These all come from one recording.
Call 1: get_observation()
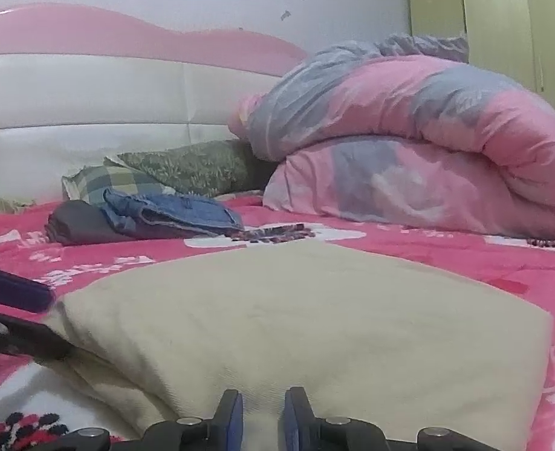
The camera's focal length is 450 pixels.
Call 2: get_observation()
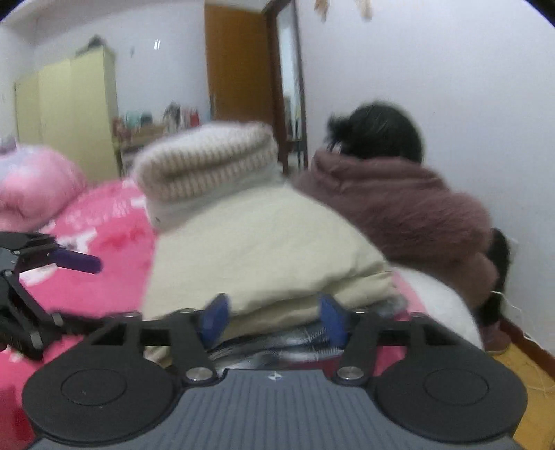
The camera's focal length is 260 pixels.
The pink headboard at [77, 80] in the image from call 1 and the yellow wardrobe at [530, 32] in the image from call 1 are 199.3 centimetres apart.
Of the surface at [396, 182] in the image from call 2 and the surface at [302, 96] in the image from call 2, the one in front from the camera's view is the surface at [396, 182] in the image from call 2.
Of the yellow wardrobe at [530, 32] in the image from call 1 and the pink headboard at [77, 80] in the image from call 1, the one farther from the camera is the yellow wardrobe.
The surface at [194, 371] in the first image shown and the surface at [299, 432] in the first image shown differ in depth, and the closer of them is the surface at [299, 432] in the first image shown.
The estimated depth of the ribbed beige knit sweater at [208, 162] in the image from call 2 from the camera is 38.2 centimetres.
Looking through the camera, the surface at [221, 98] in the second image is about 211.0 centimetres away.
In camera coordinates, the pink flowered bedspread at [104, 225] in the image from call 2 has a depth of 65.8 centimetres.
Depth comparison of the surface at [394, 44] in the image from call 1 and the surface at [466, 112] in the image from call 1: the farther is the surface at [394, 44] in the image from call 1.
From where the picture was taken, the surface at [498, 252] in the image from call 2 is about 58.2 centimetres away.
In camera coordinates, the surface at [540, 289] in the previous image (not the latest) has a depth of 41.7 centimetres.
